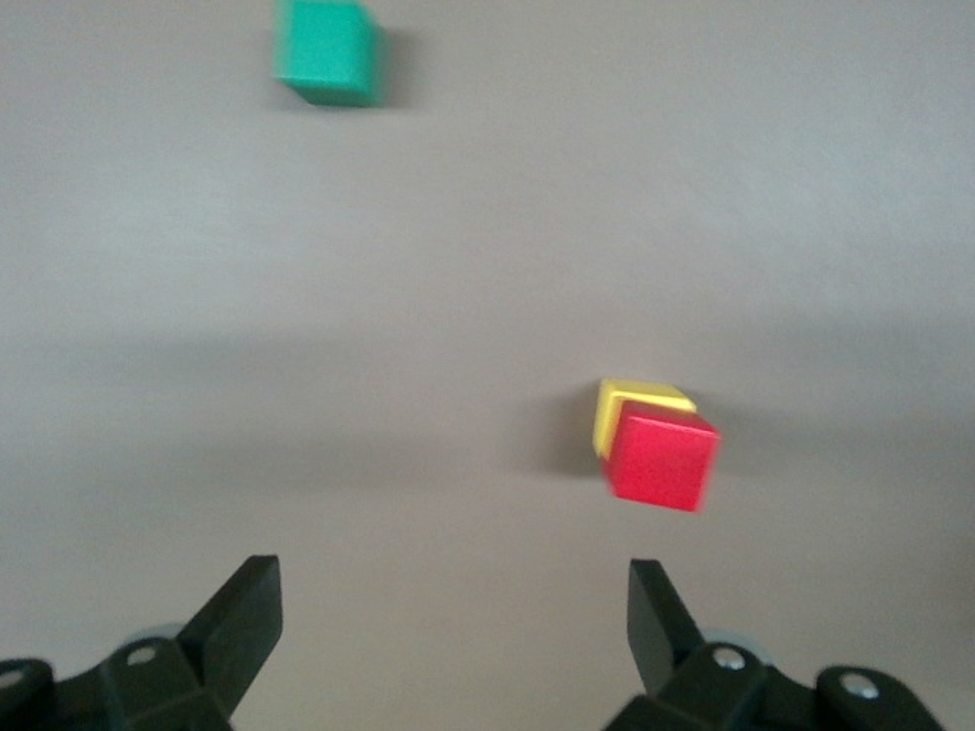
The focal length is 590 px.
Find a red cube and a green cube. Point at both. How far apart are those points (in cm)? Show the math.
Red cube: pixel (664, 448), depth ~ 32.0 cm
Green cube: pixel (326, 54), depth ~ 35.1 cm
Offset across the image ~ 30.2 cm
Depth offset = 35.1 - 32.0 = 3.1 cm
Distance = sqrt(offset across the image**2 + depth offset**2) = sqrt(30.2**2 + 3.1**2) = 30.4 cm
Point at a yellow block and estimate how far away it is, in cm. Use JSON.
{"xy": [614, 392], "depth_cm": 37.6}
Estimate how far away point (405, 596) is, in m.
0.460
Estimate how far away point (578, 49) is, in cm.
38.5
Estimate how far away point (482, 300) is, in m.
0.418
